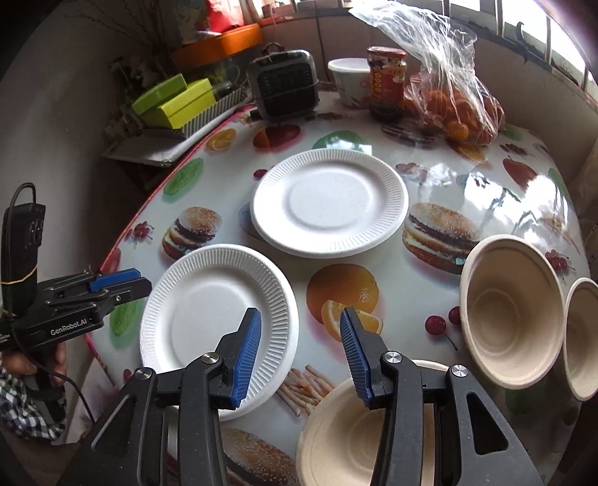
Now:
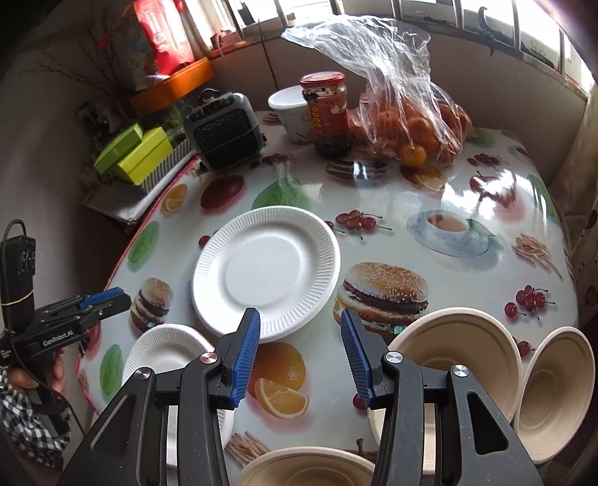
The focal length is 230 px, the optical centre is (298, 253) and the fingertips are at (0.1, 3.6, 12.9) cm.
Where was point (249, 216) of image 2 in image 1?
[313, 153]
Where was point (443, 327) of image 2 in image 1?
[497, 253]
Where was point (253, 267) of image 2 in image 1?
[320, 195]
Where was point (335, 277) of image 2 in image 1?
[404, 211]
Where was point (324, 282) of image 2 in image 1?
[394, 213]
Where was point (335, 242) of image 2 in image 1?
[402, 182]
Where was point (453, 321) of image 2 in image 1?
[506, 247]
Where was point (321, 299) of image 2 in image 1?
[391, 227]
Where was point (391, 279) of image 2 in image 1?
[448, 219]
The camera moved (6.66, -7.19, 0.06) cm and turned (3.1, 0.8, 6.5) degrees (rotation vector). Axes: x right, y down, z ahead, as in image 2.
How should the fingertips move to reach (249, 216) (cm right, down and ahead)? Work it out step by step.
Match in image 1: (313, 153)
Lens distortion: small
Corrected for the turn = (313, 153) rotated by (-3.1, -0.8, -6.5) degrees = (299, 167)
Disparity in x = 299 - 249 = 50 px
Pixels from centre = 299 - 298 = 1 px
Depth = (focal length · move right - pixels from centre · move ahead) / disparity = (230 · 6.66 - 1 · 0.06) / 50 = (1531.8 - 0.06) / 50 = 1531.74 / 50 = 30.6 cm
Right of the camera ≈ -6.7 cm
Down from the camera ≈ -5.1 cm
Offset = (right, down, depth) - fingertips = (-6.7, -5.1, 30.6) - (0.1, 3.6, 12.9) = (-6.8, -8.7, 17.7) cm
Is that point where the fingertips would close? no
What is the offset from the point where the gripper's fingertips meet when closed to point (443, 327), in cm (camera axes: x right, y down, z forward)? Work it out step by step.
Match in image 1: (497, 253)
Lens distortion: too large to triangulate
Estimated depth ≈ 14.6 cm
Right of the camera ≈ 11.2 cm
Down from the camera ≈ 5.7 cm
Offset = (right, down, depth) - fingertips = (11.2, 5.7, 14.6) - (0.1, 3.6, 12.9) = (11.1, 2.1, 1.7) cm
Is that point where the fingertips would close? no
